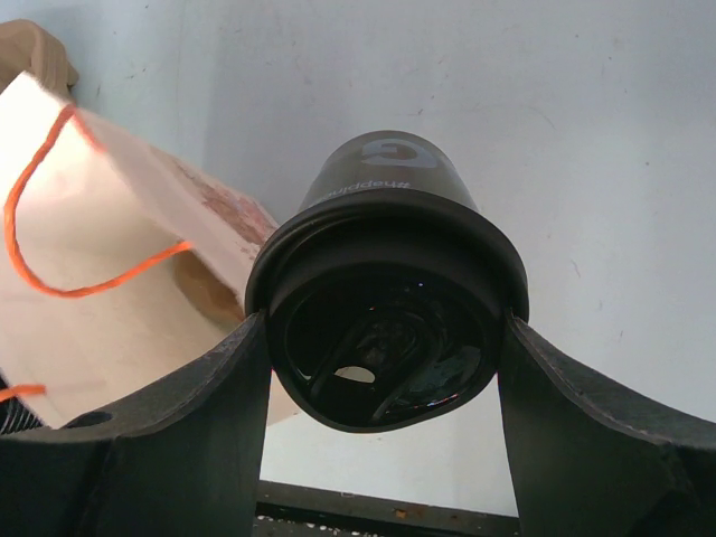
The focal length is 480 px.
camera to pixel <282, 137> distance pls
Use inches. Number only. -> 21.8
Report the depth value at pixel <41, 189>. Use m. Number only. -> 0.298
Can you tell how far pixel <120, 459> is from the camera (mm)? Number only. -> 59
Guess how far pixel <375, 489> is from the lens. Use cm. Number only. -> 47.2
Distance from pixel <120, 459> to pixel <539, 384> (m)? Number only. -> 0.078
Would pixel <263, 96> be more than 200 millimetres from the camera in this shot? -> yep
